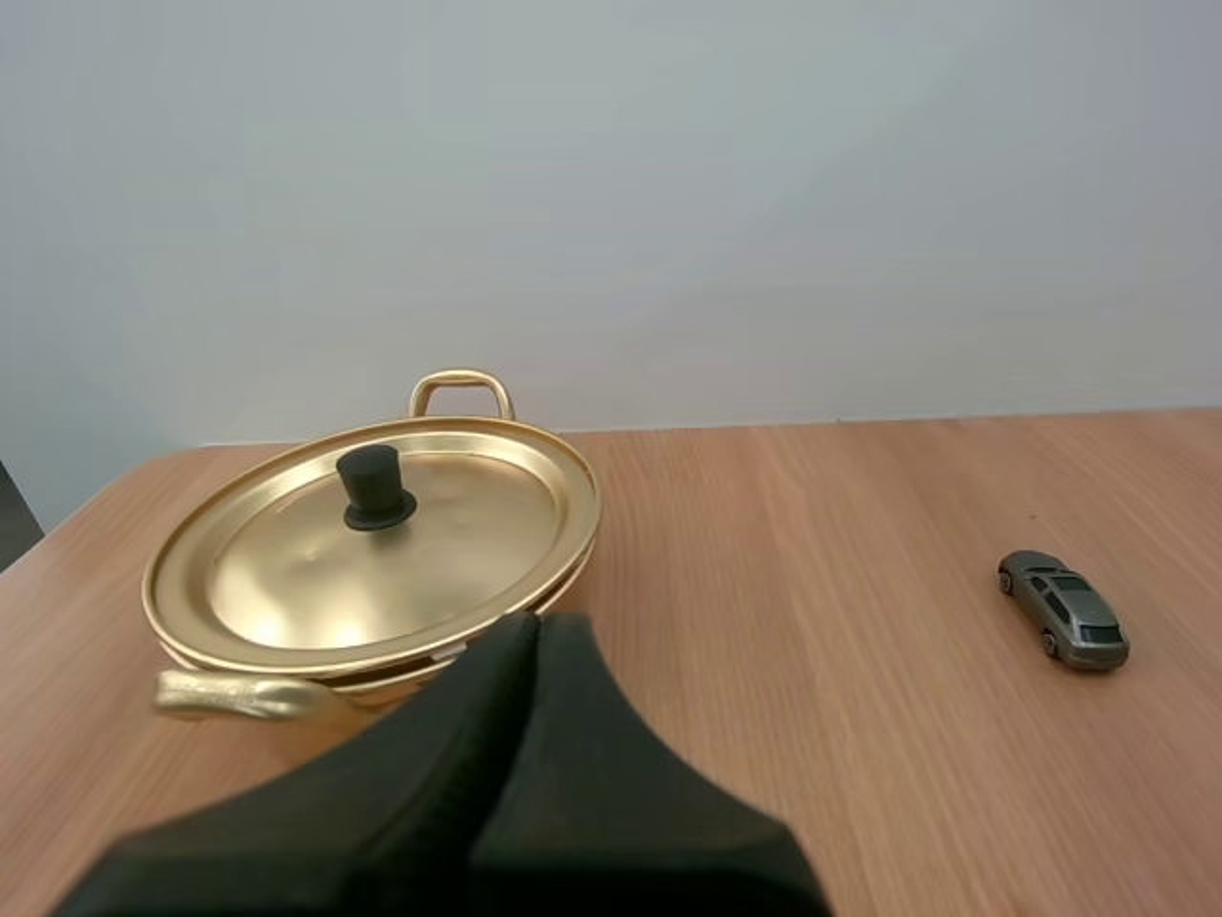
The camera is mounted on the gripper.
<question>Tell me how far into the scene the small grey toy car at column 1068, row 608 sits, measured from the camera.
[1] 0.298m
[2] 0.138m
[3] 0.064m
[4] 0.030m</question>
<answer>1</answer>
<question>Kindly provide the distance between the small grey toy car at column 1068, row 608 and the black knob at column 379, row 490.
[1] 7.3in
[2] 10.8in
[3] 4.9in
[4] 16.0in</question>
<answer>2</answer>
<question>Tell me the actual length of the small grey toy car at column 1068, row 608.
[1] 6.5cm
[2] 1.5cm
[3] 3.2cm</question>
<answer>1</answer>
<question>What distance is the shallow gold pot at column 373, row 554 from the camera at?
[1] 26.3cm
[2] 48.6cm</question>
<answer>1</answer>
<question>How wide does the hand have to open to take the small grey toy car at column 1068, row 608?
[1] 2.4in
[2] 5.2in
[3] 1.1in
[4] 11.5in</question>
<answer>3</answer>
